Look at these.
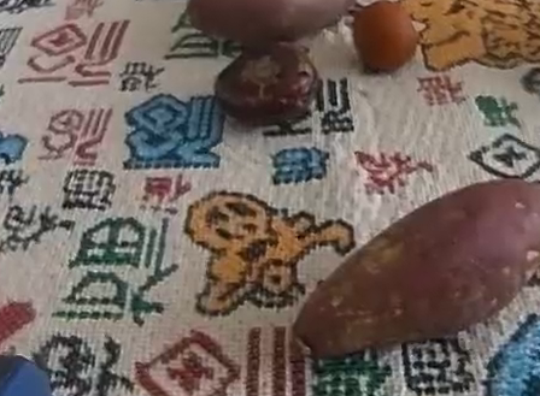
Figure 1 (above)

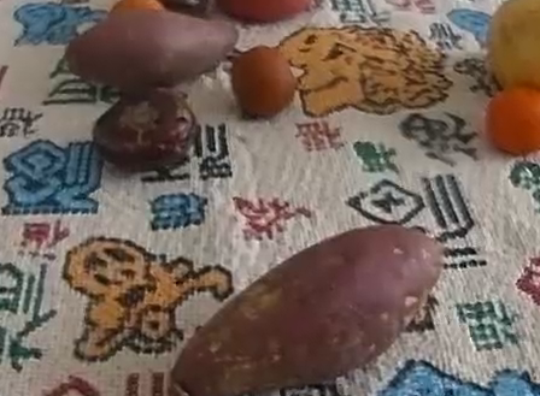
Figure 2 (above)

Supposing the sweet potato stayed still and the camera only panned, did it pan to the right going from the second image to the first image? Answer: No.
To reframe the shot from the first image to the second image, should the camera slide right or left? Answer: Right.
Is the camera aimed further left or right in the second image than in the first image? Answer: Right.
